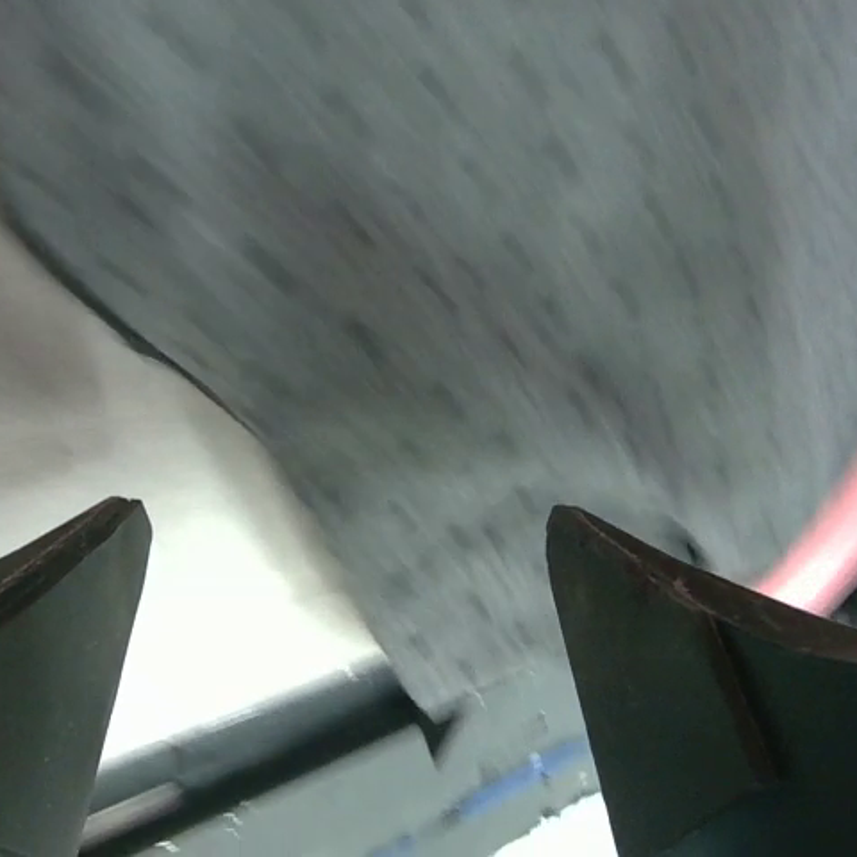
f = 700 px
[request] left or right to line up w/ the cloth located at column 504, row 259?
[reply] Right!
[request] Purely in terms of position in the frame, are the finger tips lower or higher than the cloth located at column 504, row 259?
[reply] In the frame, the finger tips appear lower than the cloth located at column 504, row 259.
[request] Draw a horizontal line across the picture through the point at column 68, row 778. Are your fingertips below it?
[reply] No.
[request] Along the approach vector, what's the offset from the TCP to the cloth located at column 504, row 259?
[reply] 8.9 centimeters or so.
